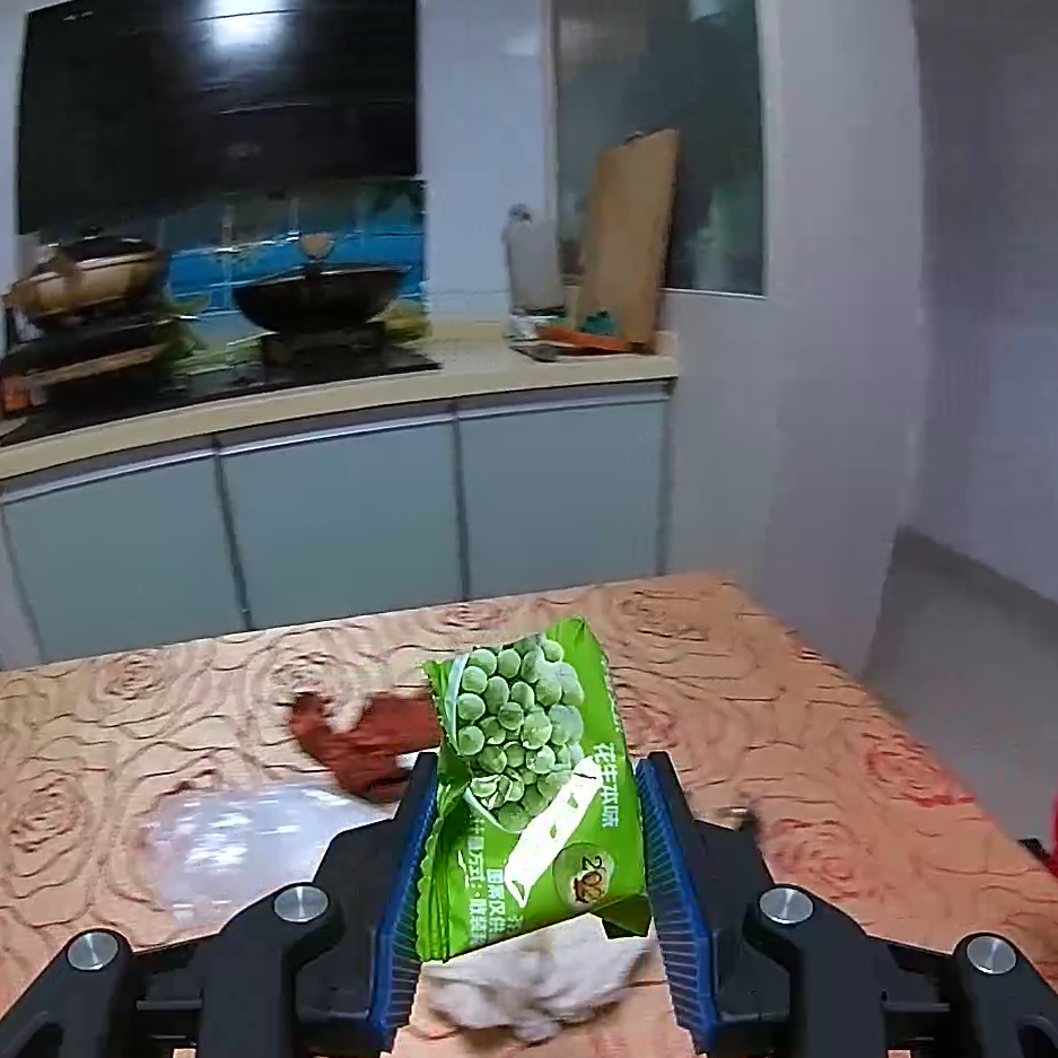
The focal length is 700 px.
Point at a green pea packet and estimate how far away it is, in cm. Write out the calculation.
Position in the image: (539, 825)
Endpoints: (498, 646), (535, 929)
Span in the image = √((535 - 498)² + (929 - 646)²) = 285 px
True span ≈ 4.6 cm
Distance = focal length · true span / span in the image = 700 · 4.6 / 285 = 11.3 cm
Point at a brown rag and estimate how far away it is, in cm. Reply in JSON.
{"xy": [395, 724], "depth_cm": 32.3}
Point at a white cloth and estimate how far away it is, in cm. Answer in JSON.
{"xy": [545, 979], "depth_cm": 22.4}
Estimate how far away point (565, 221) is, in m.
1.394
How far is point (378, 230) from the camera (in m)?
1.329
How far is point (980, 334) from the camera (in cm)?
178.8
